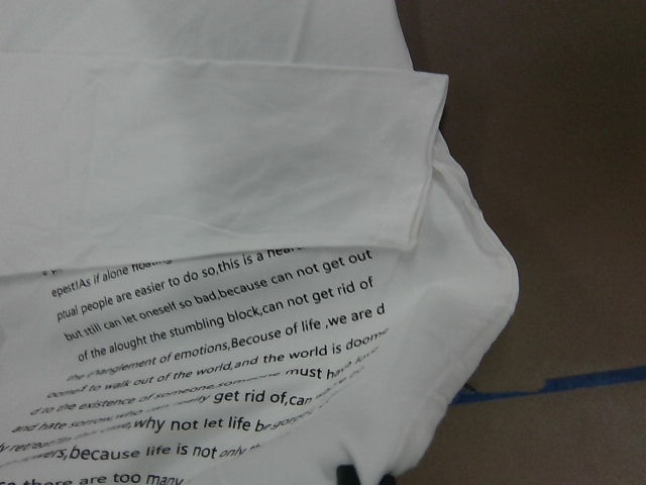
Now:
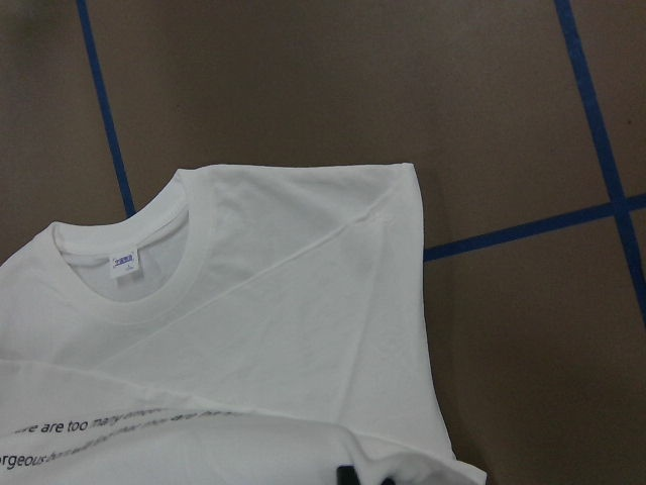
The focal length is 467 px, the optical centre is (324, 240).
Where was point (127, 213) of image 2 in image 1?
out of view
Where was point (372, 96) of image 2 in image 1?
out of view
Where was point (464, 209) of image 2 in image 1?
out of view
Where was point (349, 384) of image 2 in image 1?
[308, 20]
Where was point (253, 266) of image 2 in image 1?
out of view
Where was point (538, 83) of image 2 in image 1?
out of view
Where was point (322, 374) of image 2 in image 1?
[279, 14]
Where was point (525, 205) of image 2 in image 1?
out of view
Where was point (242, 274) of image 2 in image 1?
out of view
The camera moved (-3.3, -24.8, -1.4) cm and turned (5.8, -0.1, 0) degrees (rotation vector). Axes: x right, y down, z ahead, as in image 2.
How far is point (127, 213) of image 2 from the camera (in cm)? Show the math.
In image 1: out of view, so can't triangulate
Depth by eye: about 44.2 cm
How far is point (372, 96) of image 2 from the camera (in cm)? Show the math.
In image 1: out of view, so can't triangulate
Depth by eye: about 38.2 cm
